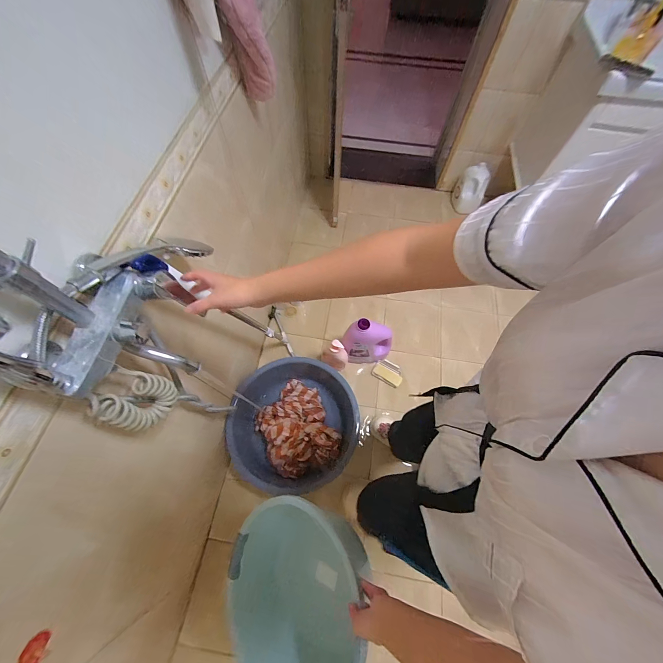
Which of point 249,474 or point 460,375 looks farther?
point 460,375

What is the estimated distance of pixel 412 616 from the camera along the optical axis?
0.40 m

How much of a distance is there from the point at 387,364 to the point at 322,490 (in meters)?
0.60

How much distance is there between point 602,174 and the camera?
188 mm

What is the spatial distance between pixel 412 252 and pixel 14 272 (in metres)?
0.43

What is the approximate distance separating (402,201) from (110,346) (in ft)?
5.52

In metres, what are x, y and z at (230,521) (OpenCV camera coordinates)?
(-0.397, 0.749, 1.111)

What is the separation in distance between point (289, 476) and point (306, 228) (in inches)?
52.62

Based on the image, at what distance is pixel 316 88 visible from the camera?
1.23 meters

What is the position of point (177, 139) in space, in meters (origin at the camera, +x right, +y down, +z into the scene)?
(-0.331, -0.413, 0.605)

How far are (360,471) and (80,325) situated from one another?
3.358 feet

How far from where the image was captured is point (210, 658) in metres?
0.95

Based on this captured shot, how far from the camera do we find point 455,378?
1291 millimetres

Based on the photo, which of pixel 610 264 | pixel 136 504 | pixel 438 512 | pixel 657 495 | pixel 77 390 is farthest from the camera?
pixel 136 504

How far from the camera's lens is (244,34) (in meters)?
0.64

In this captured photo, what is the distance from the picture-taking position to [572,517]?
0.540ft

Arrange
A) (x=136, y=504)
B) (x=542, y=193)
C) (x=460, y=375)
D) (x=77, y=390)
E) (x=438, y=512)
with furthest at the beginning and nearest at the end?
1. (x=460, y=375)
2. (x=136, y=504)
3. (x=438, y=512)
4. (x=77, y=390)
5. (x=542, y=193)

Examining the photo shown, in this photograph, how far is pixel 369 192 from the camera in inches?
67.04

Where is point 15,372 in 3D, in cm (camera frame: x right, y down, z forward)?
(-33.4, 4.3, 29.9)

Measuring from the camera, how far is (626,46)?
0.95m

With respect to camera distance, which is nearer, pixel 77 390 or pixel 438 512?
pixel 77 390

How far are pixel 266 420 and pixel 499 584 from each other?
1.06 metres

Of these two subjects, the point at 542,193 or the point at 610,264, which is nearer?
the point at 610,264
